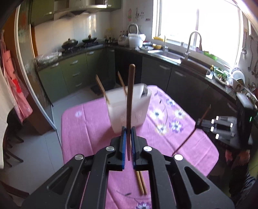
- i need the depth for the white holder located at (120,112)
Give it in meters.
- 0.298 meters
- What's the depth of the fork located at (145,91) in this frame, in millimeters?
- 323 millimeters
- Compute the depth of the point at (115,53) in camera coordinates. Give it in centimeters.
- 143.1 centimeters
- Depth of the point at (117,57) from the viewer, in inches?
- 57.3 inches
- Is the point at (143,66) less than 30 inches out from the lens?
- no
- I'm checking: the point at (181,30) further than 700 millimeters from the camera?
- yes
